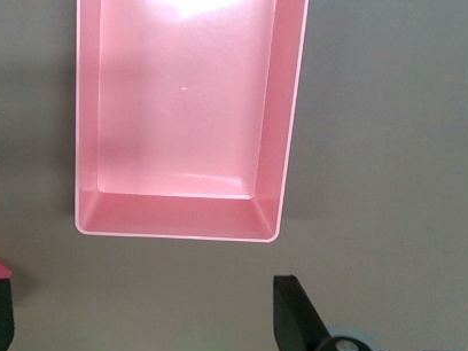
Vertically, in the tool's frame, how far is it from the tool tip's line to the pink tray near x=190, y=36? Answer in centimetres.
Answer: 12.0 up
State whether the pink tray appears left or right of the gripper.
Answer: right
